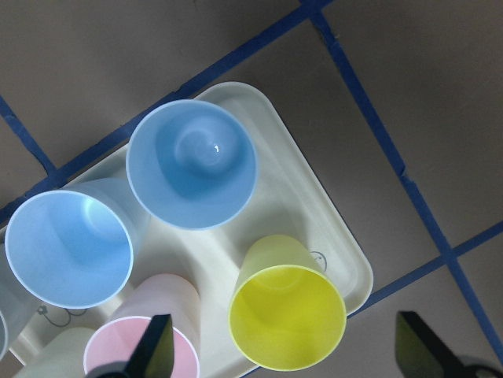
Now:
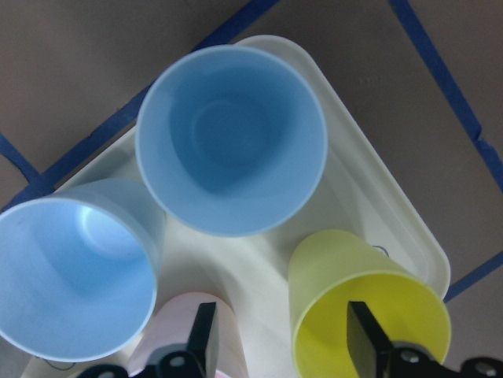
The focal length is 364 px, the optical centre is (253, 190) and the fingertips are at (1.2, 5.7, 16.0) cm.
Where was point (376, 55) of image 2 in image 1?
[323, 103]
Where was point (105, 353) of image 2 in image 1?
[91, 304]
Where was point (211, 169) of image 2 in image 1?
[187, 179]
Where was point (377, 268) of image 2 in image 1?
[293, 264]
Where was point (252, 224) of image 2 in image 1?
[208, 221]
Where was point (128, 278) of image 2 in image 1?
[116, 256]
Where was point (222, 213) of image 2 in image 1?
[186, 213]
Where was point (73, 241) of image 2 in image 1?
[77, 223]
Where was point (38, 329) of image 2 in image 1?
[47, 284]
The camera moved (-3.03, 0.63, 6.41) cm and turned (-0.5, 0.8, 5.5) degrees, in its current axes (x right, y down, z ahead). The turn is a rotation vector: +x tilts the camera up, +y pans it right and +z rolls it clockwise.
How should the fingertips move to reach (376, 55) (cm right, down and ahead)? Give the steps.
In image 1: (323, 103)
Lens distortion: small
Corrected for the turn = (323, 103) rotated by (0.5, -0.8, -5.5) degrees = (309, 94)
Parallax in x = 309 − 376 = -67 px
Pixels from centre = 309 − 253 = 56 px
Depth = (focal length × move right − pixels from centre × move ahead) / parallax = (364 × (-3.03) − 56 × 6.41) / (-67) = (-1102.92 − 358.96) / (-67) = -1461.88 / (-67) = 21.8 cm
Right of the camera = (x − centre x) × depth / focal length = (376 − 253) × 21.8 / 364 = 7.4 cm
Down from the camera = (y − centre y) × depth / focal length = (55 − 190) × 21.8 / 364 = -8.1 cm
Offset = (right, down, depth) − fingertips = (7.4, -8.1, 21.8) − (1.2, 5.7, 16.0) = (6.2, -13.8, 5.8) cm
Between the fingers? no
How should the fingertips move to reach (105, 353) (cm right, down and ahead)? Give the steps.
In image 1: (91, 304)
Lens distortion: small
Corrected for the turn = (91, 304) rotated by (0.5, -0.8, -5.5) degrees = (97, 316)
Parallax in y = 316 − 353 = -37 px
Pixels from centre = 316 − 190 = 126 px
Depth = (focal length × move down − pixels from centre × move ahead) / parallax = (364 × 0.63 − 126 × 6.41) / (-37) = (229.32 − 807.66) / (-37) = -578.34 / (-37) = 15.6 cm
Right of the camera = (x − centre x) × depth / focal length = (105 − 253) × 15.6 / 364 = -6.3 cm
Down from the camera = (y − centre y) × depth / focal length = (353 − 190) × 15.6 / 364 = 7.0 cm
Offset = (right, down, depth) − fingertips = (-6.3, 7.0, 15.6) − (1.2, 5.7, 16.0) = (-7.5, 1.3, -0.4) cm
Between the fingers? no
